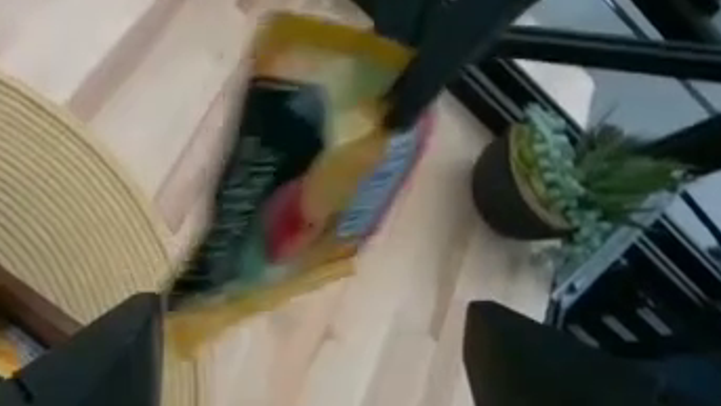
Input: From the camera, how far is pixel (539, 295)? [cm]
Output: 60.3 cm.
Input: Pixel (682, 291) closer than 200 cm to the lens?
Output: Yes.
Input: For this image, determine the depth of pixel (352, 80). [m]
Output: Looks like 0.136 m.
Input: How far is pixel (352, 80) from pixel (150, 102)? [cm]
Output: Somewhere around 32.0 cm.
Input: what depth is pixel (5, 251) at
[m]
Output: Maybe 0.334 m.
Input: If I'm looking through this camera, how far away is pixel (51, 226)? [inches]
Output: Maybe 14.0 in.
